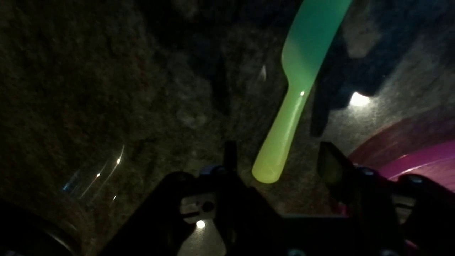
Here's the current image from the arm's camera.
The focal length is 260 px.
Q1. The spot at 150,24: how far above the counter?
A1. 0 mm

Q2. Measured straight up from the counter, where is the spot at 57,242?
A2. 16 mm

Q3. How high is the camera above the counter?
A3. 141 mm

